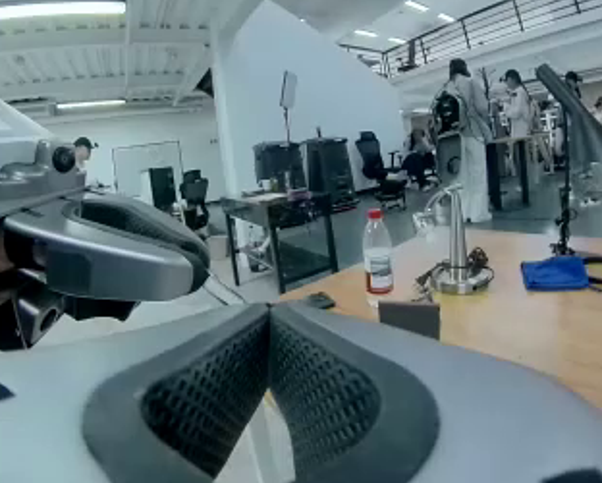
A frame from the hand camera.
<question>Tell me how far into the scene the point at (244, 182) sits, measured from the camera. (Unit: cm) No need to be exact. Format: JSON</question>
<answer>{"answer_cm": 349}</answer>
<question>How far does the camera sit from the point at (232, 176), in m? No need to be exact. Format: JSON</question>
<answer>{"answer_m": 3.44}</answer>
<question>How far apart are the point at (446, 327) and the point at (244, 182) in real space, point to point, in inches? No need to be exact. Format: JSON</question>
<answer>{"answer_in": 126}</answer>
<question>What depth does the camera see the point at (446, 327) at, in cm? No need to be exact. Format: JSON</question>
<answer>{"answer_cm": 58}</answer>
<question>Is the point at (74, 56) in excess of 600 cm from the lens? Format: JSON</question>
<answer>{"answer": false}</answer>
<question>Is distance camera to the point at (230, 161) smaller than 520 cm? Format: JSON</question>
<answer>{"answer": true}</answer>
